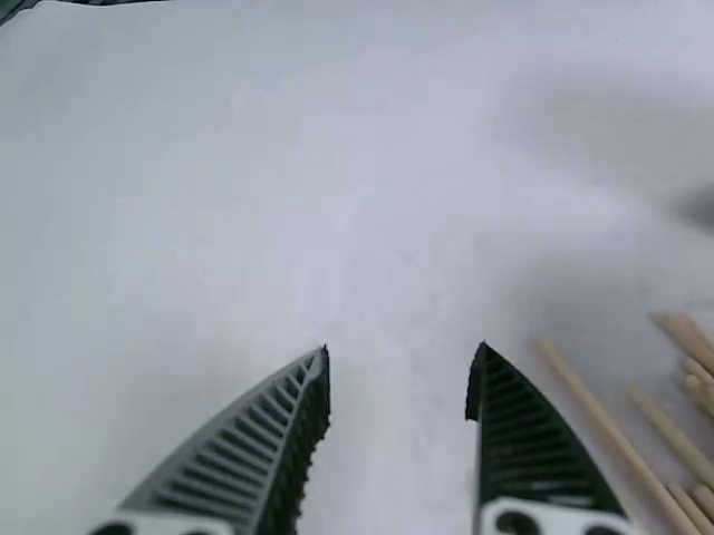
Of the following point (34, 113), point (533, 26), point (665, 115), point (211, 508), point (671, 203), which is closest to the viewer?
point (211, 508)

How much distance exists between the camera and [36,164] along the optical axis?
34.1 cm

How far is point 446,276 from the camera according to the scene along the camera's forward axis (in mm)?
236

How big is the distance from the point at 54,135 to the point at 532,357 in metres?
0.35

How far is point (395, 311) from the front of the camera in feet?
0.75

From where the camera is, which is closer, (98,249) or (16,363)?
(16,363)

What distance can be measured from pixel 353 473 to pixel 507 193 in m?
0.15

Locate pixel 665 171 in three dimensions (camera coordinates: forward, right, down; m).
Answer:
(0.250, 0.152, -0.048)

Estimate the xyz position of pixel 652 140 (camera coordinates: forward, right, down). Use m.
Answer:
(0.262, 0.152, -0.066)

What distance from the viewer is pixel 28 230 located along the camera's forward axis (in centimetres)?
30.5

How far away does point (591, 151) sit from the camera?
265 millimetres

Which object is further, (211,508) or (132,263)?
(132,263)

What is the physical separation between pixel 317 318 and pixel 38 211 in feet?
0.67

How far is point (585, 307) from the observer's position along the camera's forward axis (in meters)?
0.22

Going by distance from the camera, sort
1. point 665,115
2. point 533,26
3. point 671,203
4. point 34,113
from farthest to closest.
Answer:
point 34,113, point 533,26, point 665,115, point 671,203

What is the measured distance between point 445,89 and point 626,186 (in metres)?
0.12

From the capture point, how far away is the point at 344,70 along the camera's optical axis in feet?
1.13

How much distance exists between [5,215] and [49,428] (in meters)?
0.16

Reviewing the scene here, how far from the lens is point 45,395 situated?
0.773 feet

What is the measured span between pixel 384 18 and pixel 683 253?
0.861ft

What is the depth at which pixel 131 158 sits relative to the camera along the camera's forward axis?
32.6 centimetres

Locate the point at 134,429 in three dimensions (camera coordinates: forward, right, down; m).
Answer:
(0.218, -0.096, 0.069)
